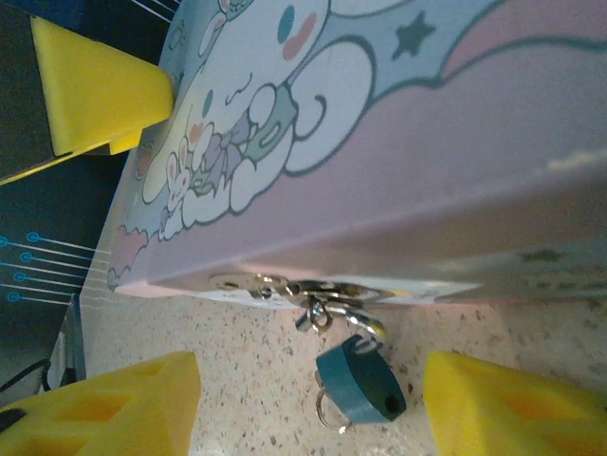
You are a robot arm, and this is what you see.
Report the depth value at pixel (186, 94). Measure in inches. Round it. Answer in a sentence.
The estimated depth of pixel (186, 94) from the camera is 5 inches.
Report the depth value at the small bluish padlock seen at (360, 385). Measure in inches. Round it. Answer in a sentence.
The estimated depth of the small bluish padlock seen at (360, 385) from the camera is 4 inches.
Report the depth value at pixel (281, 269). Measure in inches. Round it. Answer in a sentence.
The estimated depth of pixel (281, 269) from the camera is 3 inches.
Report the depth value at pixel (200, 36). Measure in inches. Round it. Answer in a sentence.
The estimated depth of pixel (200, 36) from the camera is 5 inches.
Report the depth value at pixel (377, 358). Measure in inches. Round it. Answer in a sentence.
The estimated depth of pixel (377, 358) from the camera is 4 inches.
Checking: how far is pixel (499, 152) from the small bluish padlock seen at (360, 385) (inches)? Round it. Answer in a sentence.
As the crow flies, pixel (499, 152) to the small bluish padlock seen at (360, 385) is 3 inches.
